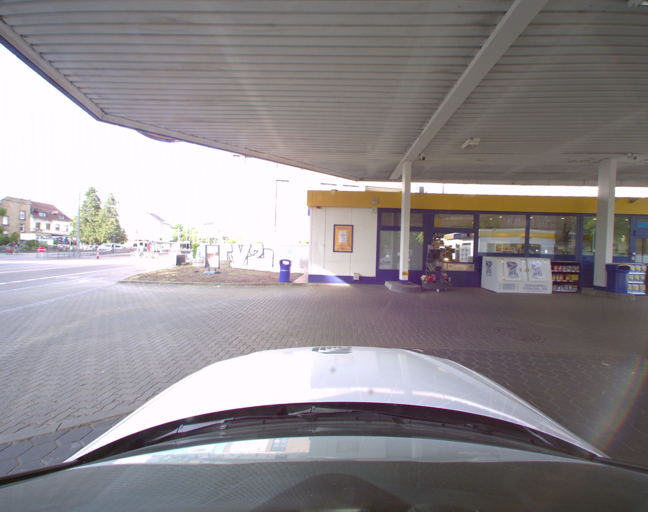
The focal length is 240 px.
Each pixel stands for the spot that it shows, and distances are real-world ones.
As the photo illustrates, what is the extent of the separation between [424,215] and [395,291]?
331 centimetres

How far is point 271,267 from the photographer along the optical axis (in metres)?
15.9

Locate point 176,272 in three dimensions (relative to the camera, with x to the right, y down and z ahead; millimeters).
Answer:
(-8444, 987, 13490)

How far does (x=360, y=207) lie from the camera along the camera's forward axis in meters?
9.22

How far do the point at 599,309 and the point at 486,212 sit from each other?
13.9 ft

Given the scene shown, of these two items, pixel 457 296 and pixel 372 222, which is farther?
pixel 372 222

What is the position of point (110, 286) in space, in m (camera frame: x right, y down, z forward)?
(-9.27, 1.34, 10.30)

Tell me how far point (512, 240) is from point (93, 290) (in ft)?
66.4

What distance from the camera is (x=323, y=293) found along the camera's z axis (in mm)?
7888

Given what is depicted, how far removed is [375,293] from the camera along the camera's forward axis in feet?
25.8

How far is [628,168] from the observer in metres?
9.09

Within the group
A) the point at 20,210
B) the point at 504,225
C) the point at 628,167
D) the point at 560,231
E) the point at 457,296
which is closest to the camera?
the point at 457,296

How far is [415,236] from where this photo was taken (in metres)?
9.36

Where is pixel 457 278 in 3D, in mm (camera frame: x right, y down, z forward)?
(4928, 909, 9253)

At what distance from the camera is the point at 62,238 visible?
66.6 metres

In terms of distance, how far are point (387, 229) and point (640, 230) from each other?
366 inches

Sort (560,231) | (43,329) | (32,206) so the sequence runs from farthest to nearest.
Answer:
(32,206) → (560,231) → (43,329)

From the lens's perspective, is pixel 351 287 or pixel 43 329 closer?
pixel 43 329

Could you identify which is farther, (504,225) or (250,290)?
(504,225)

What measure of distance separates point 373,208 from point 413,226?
170 centimetres

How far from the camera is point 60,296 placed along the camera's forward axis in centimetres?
836

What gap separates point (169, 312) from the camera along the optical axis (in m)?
5.90

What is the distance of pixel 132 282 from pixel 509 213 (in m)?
16.0
